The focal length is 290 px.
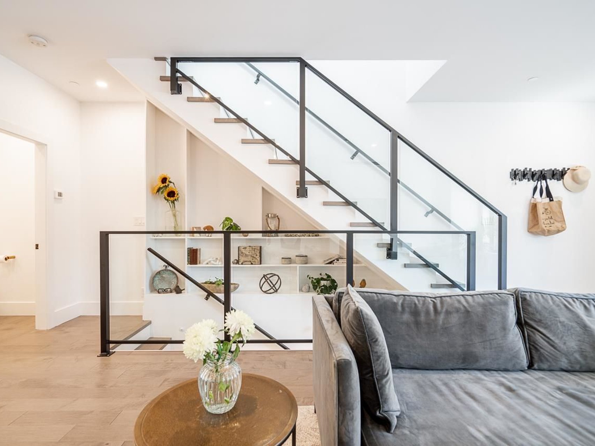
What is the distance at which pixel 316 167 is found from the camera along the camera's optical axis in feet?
10.2

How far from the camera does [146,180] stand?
3829mm

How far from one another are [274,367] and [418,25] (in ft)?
10.1

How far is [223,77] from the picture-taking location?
309 cm

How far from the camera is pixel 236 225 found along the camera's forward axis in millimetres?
4057

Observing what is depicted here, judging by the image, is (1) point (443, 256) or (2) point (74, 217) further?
(2) point (74, 217)

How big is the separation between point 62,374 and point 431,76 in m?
4.51

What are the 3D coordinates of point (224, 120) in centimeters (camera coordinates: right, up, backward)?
(-75, 106, -301)

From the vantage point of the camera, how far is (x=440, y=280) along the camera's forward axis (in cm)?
306

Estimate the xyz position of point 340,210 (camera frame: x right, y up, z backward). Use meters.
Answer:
(0.45, 0.13, -3.07)

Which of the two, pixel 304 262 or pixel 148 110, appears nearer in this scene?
pixel 304 262

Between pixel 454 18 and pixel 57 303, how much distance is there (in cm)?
510

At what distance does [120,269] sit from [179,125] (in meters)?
2.15

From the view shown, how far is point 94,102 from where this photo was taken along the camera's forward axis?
4026mm

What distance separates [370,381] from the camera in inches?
46.3

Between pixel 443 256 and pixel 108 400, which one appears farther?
pixel 443 256

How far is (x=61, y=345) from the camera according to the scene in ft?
9.54

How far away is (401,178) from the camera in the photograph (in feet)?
10.5

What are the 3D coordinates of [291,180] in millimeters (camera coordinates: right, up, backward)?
(-69, 449, -3060)

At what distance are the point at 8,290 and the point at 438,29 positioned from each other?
5754 mm

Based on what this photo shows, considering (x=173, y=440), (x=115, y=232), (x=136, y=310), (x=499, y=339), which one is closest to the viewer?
(x=173, y=440)

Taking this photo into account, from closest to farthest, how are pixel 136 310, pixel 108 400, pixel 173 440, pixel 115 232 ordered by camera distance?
1. pixel 173 440
2. pixel 108 400
3. pixel 115 232
4. pixel 136 310

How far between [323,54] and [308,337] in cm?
280
